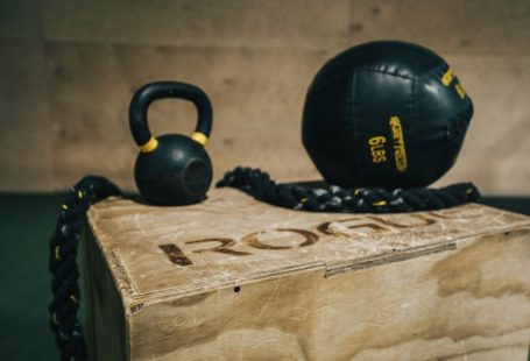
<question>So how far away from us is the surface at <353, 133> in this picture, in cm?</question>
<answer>154.5 cm</answer>
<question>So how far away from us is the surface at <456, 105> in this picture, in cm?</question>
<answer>154.2 cm</answer>
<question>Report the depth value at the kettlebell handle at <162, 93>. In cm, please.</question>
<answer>153.6 cm</answer>
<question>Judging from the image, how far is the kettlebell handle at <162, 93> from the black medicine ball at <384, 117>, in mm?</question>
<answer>475 mm</answer>
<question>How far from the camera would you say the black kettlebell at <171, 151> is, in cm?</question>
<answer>149.7 cm</answer>
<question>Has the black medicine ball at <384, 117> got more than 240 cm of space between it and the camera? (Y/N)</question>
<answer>N</answer>
